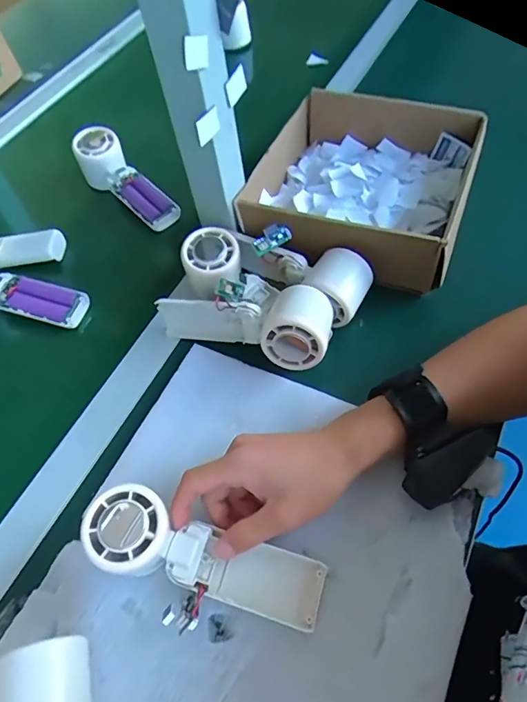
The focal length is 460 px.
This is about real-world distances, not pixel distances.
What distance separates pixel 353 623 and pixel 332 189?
408 millimetres

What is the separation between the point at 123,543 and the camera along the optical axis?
0.994 feet

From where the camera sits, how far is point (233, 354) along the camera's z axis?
431 millimetres

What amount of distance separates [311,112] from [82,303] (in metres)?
0.347

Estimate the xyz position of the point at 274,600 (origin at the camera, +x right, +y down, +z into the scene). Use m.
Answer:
(0.008, 0.168, 0.310)

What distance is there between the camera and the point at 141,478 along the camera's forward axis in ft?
1.245

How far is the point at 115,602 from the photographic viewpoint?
331 millimetres

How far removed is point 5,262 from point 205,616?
1.440ft

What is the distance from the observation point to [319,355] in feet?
1.274

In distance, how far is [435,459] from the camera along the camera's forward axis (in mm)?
328

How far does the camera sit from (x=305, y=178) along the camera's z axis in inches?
21.32

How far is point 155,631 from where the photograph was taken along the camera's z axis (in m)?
0.320

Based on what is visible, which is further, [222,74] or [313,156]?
[313,156]

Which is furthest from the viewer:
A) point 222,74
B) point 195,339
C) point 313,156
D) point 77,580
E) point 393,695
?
point 313,156

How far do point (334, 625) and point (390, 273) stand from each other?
306mm

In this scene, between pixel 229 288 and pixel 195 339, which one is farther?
pixel 195 339

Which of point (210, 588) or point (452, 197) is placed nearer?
point (210, 588)

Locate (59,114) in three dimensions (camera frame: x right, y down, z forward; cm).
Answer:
(-37.3, -43.3, 84.3)

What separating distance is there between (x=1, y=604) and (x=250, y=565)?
19.4 centimetres

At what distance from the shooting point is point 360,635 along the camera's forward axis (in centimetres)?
30.7

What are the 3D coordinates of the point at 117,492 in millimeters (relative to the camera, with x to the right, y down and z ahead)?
(-100, 97, 317)

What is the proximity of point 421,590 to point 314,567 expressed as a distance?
7.5 centimetres

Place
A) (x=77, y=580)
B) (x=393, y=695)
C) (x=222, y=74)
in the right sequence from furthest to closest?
1. (x=222, y=74)
2. (x=77, y=580)
3. (x=393, y=695)
